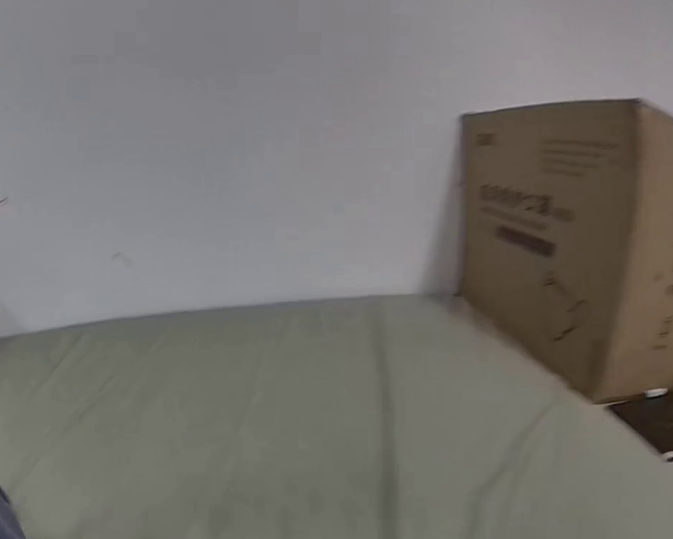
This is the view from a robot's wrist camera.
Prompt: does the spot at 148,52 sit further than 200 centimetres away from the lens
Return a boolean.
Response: false

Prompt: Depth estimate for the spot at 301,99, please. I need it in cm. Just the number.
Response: 100.3

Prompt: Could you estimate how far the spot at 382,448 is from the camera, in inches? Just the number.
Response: 19.6

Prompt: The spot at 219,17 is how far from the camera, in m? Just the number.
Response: 0.910

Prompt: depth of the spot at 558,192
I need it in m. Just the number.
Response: 0.743

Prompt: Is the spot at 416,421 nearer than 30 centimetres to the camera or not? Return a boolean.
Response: false

